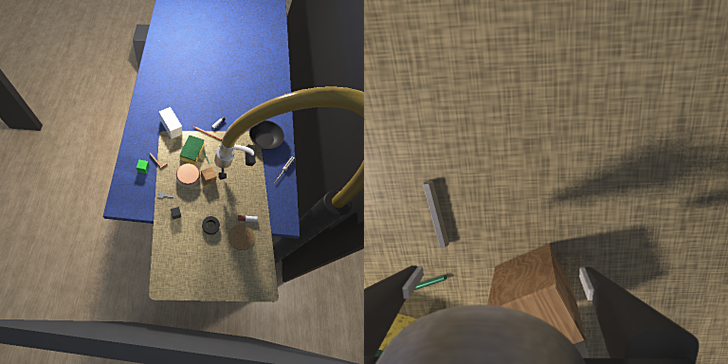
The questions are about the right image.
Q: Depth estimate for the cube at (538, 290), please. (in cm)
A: 13.1
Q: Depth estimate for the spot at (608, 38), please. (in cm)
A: 13.6
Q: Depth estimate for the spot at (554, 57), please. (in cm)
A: 13.6
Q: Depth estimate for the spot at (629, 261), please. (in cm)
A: 17.9
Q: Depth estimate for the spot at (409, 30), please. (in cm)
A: 12.5
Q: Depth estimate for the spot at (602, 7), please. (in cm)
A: 13.1
